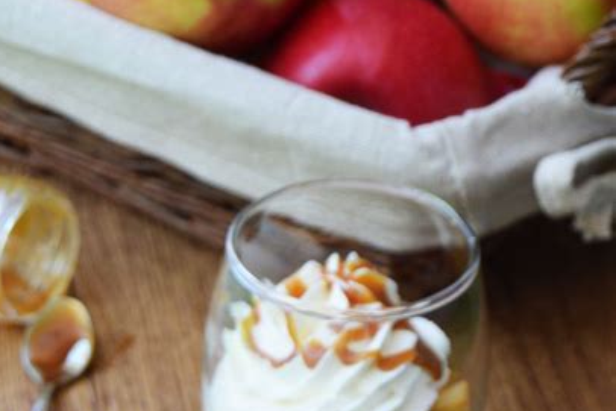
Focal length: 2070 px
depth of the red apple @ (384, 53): 0.662 m
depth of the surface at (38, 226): 0.698 m
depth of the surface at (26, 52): 0.694 m
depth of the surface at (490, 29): 0.679 m
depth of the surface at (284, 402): 0.575 m
